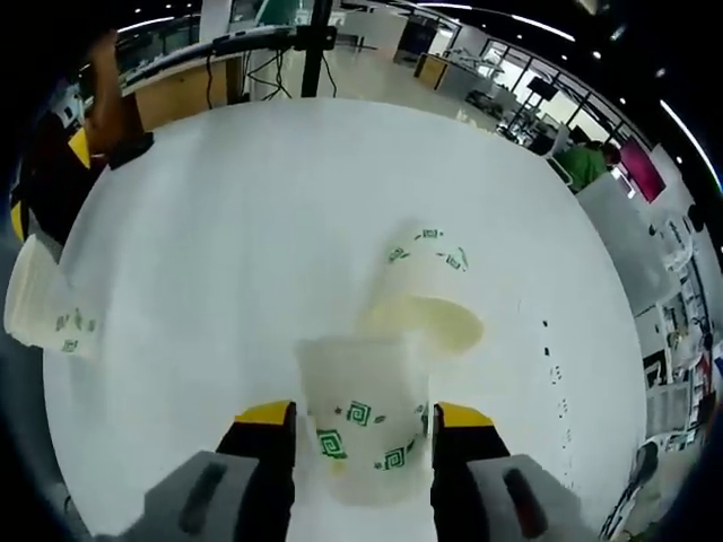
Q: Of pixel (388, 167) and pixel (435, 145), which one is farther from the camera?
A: pixel (435, 145)
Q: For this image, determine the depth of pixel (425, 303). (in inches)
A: 4.7
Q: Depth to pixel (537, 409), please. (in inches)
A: 6.7
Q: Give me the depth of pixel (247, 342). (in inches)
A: 5.8
